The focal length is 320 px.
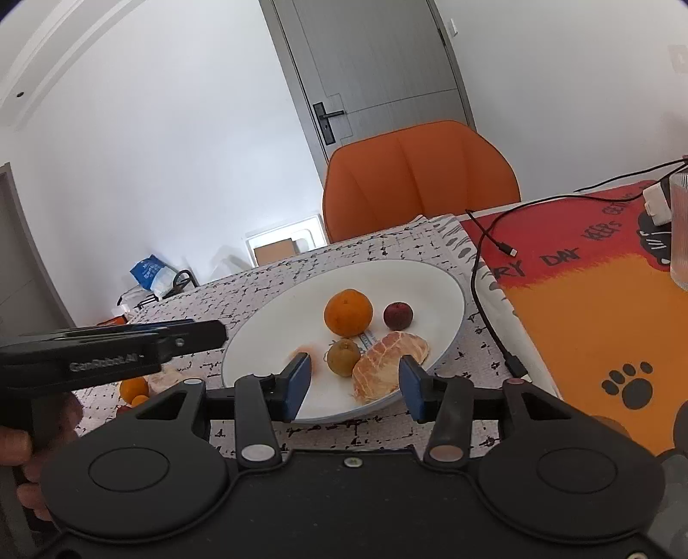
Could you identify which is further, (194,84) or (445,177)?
(194,84)

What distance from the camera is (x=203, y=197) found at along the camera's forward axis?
171.2cm

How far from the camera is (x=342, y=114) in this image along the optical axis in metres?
1.497

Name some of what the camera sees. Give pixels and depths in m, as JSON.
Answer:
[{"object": "red-and-orange mat", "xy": [594, 309], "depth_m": 0.220}]

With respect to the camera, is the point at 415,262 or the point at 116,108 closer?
the point at 415,262

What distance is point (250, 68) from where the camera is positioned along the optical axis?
1.378m

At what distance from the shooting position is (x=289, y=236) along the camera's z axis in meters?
1.788

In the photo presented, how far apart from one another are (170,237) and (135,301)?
52.8 cm

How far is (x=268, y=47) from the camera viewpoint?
1324mm

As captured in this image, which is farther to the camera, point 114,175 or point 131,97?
point 114,175

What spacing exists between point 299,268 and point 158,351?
14.51 inches

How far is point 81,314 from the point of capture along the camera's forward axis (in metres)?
2.098

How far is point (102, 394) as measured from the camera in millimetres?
321

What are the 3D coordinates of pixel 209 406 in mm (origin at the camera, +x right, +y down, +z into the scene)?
(-43, 36, 83)

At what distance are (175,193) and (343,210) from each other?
4.960 ft

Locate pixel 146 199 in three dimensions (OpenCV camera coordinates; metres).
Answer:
(-1.339, -0.547, 1.708)

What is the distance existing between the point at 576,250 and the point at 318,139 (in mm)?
1509

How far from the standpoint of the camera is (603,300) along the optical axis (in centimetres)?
22.4
